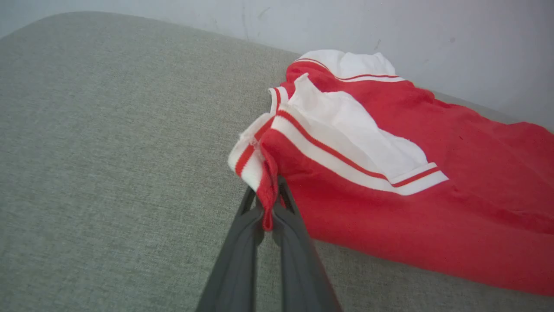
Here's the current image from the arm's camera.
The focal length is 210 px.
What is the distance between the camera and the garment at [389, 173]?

about 0.168 meters

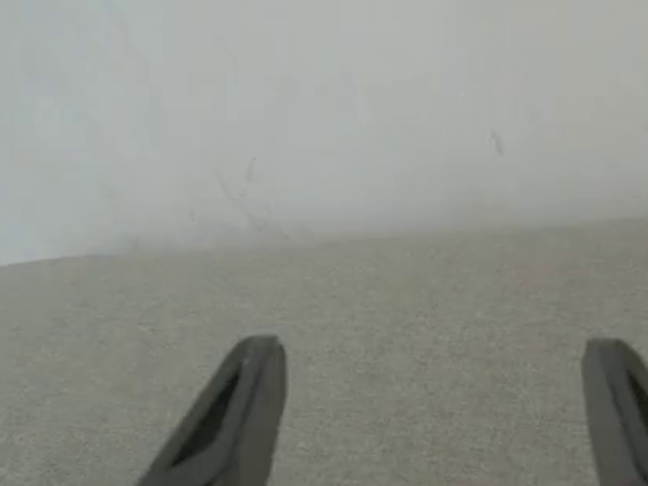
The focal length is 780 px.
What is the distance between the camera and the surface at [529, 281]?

about 0.375 meters

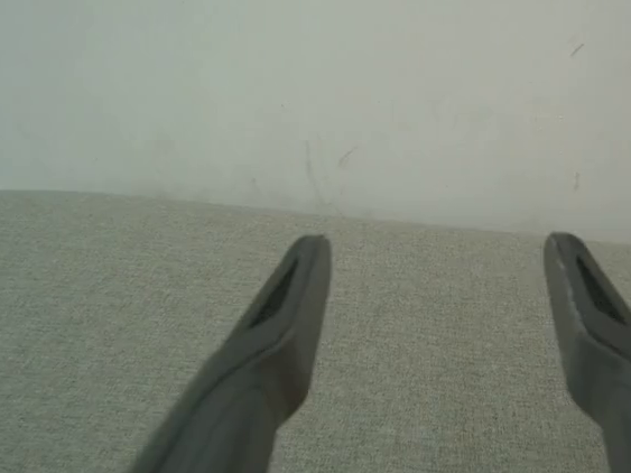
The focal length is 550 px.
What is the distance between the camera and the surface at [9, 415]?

about 0.275 meters

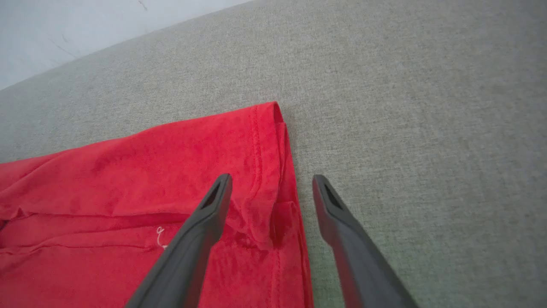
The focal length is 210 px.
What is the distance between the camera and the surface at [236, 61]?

about 0.218 meters

